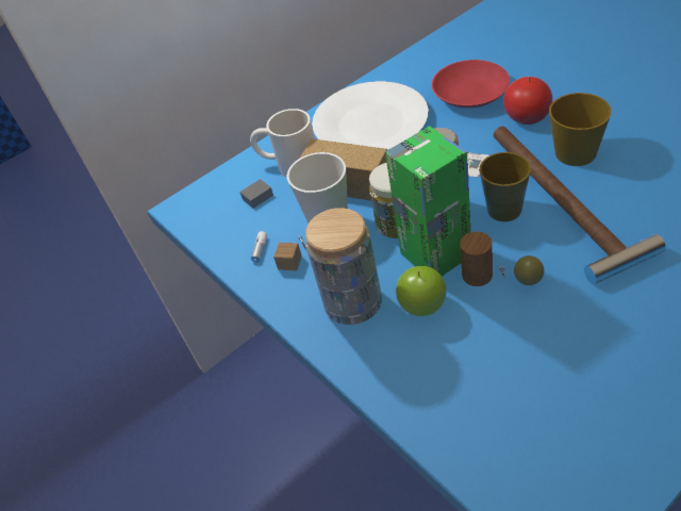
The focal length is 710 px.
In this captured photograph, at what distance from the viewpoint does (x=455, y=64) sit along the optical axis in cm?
126.5

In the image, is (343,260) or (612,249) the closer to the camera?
(343,260)

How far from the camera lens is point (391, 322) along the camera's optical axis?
938 millimetres

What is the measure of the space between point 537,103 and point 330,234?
1.523 ft

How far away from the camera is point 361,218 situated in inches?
34.10

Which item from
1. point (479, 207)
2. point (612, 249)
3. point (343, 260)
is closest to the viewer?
point (343, 260)

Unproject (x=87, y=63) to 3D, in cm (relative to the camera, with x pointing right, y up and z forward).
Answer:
(-41.5, 31.6, 120.1)

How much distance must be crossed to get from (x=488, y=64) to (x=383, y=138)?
24.6 cm

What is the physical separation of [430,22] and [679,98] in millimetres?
702

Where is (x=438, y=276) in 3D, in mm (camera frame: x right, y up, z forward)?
(127, -27, 911)

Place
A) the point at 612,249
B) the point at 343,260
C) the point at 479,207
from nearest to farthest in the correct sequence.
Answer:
1. the point at 343,260
2. the point at 612,249
3. the point at 479,207

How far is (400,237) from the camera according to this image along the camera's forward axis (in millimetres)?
984

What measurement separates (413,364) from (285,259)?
0.810 feet

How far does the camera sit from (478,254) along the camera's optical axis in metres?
0.91

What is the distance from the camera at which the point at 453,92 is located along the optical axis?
1.25m

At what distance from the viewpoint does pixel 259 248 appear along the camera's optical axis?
1052 millimetres

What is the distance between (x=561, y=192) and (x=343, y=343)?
385mm

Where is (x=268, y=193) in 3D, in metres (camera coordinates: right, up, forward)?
(-0.113, 0.099, 1.137)

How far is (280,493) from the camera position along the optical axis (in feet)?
5.04

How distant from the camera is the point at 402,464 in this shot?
5.024 feet

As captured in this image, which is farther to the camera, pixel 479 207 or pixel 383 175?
pixel 479 207

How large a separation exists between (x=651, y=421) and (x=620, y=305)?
0.17 metres

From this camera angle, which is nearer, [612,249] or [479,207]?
[612,249]
